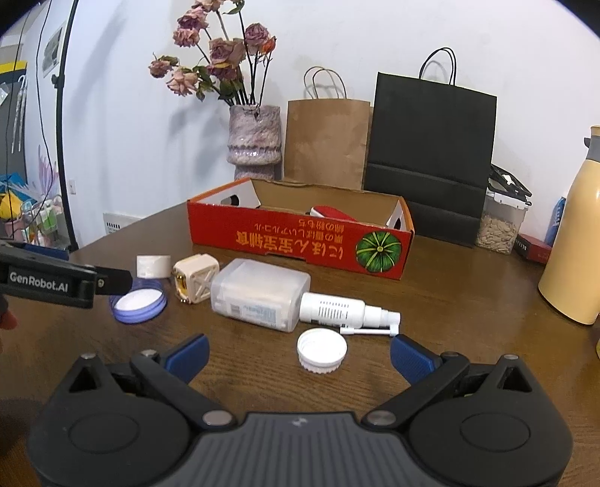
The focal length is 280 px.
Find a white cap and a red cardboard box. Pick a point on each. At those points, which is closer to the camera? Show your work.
White cap: pixel (321, 347), depth ≈ 22.0 cm
Red cardboard box: pixel (261, 217), depth ≈ 36.7 cm
Depths: 22.0 < 36.7
Answer: white cap
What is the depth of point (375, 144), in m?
0.499
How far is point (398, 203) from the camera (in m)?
0.499
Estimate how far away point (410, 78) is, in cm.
42.1
